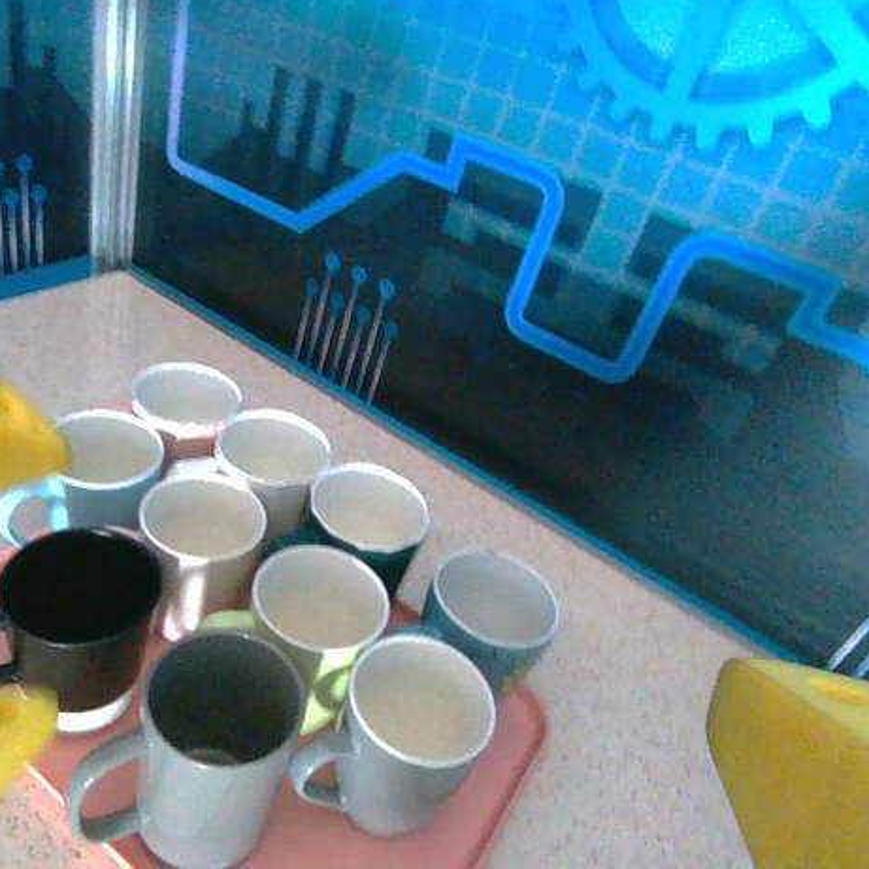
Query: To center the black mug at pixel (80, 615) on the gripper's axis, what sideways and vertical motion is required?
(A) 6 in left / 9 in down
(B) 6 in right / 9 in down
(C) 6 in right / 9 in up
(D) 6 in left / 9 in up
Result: (A)
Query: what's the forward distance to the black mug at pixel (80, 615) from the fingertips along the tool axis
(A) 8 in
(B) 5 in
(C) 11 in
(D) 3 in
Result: (C)
